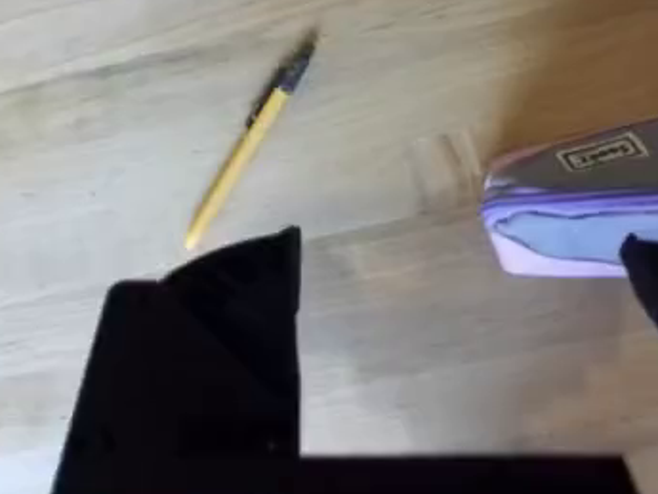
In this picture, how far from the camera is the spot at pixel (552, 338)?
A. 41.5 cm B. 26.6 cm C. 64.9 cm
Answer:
A
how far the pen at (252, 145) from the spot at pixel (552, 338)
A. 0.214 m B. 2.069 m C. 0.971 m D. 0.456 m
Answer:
A
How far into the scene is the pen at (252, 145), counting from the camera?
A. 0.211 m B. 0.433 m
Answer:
B
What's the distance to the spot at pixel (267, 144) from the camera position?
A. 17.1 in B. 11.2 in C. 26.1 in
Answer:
A
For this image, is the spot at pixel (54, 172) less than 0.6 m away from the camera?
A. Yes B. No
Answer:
A
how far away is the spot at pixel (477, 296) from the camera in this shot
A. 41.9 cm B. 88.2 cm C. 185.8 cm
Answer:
A
